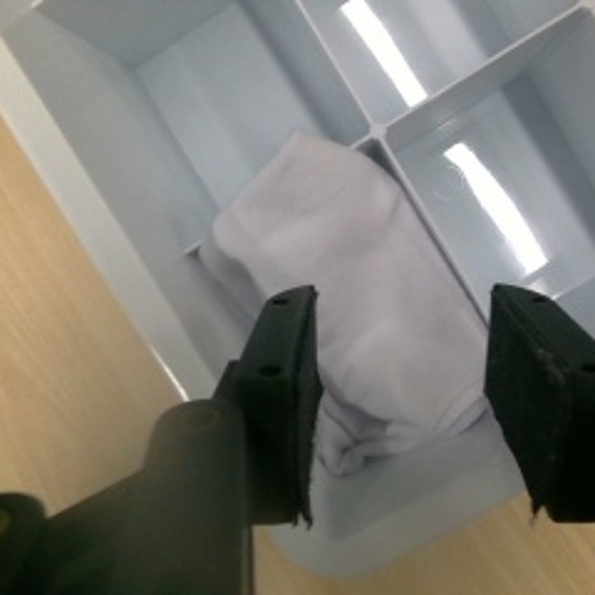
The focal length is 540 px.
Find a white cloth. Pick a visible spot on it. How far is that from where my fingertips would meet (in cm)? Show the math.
Where the fingertips would meet: at (398, 328), depth ~ 11.2 cm
White cloth: at (378, 308), depth ~ 13.7 cm
Ahead = object depth - fingertip depth = 13.7 - 11.2 = 2.5 cm
Right of the fingertips ~ -0.3 cm
Down from the fingertips ~ -0.4 cm
Total distance = sqrt(ahead**2 + right**2 + down**2) = sqrt(2.5**2 + (-0.3)**2 + (-0.4)**2) = 2.5 cm
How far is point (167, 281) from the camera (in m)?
0.118
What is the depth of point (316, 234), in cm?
13.0
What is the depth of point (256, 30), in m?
0.181
